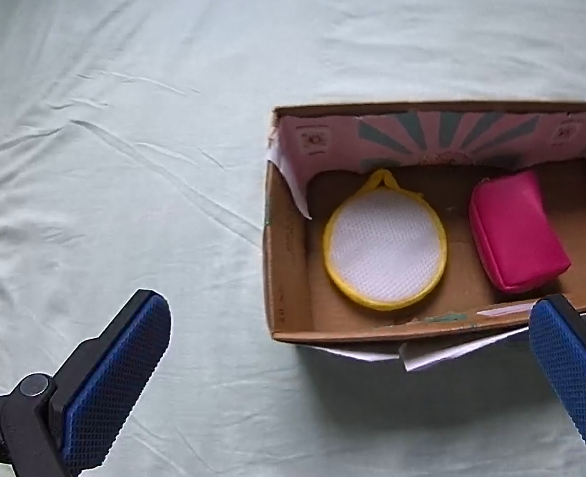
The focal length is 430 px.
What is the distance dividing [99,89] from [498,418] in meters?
0.561

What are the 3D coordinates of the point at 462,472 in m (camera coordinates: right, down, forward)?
(0.134, 0.205, 0.304)

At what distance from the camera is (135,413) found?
1.192 ft

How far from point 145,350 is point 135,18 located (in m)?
0.550

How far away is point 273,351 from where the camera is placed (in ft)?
1.185

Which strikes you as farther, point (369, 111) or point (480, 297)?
point (480, 297)

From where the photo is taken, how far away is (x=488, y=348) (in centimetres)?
33.0

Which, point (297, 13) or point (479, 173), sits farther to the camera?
point (297, 13)

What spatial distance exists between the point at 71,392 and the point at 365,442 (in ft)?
0.992

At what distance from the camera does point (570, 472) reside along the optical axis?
0.921 feet

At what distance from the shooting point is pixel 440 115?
308mm

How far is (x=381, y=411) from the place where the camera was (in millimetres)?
332

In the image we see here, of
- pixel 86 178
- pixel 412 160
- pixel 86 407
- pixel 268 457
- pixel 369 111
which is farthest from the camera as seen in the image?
pixel 86 178

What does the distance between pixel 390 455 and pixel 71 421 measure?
12.24 inches

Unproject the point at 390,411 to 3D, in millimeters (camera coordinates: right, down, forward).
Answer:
(76, 147, 330)

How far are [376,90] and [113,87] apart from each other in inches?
12.60

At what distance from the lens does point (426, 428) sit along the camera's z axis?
12.64 inches

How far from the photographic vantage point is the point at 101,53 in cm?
50.0

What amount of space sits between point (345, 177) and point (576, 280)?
0.240 meters

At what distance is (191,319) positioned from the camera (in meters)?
0.381

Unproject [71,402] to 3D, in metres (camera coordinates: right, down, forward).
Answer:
(-0.047, 0.035, 0.076)

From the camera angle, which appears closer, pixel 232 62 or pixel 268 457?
pixel 268 457

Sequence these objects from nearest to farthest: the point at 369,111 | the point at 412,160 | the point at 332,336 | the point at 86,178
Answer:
the point at 332,336 < the point at 369,111 < the point at 412,160 < the point at 86,178
